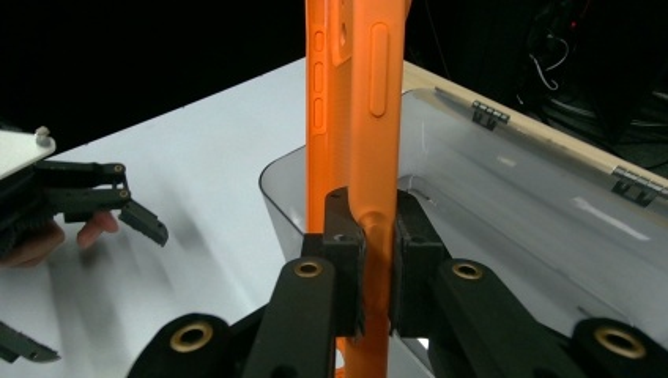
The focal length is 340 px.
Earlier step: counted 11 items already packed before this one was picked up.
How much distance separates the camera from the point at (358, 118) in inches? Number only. 3.0
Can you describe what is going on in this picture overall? A black gripper holds a thin orange item upright above a white table. Behind it is a see-through grey plastic container, and another black gripper with a few human fingertips near it shows at the left. The background is mostly dark.
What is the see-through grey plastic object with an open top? A clear plastic box
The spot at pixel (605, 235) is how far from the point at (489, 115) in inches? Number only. 6.0
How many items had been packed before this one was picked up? 11 items
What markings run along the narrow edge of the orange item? It has elongated, rounded button-like outlines along its edge.
